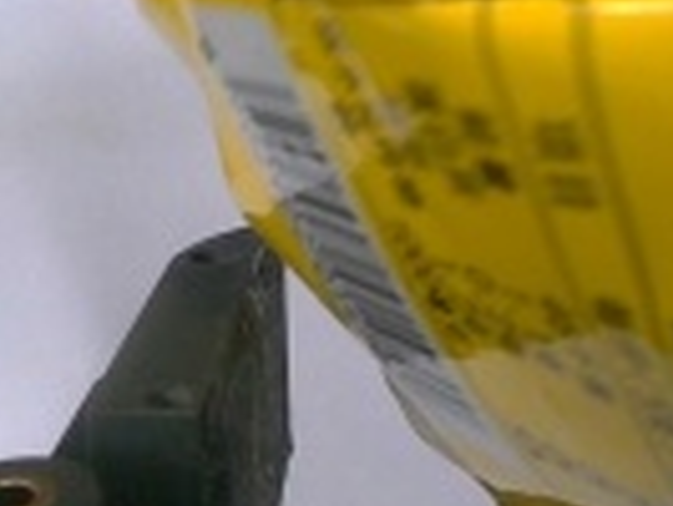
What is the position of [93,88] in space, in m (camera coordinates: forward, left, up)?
(0.247, 0.053, 0.036)

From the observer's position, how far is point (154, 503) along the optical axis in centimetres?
7.5

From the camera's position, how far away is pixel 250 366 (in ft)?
0.294

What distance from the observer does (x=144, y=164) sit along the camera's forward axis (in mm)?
230

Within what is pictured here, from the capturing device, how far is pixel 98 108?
243 mm

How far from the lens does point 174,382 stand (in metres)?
0.078

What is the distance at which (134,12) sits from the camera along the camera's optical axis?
0.259 m

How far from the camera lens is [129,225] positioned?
221 millimetres

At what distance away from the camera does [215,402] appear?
0.257 ft

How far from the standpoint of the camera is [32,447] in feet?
0.643
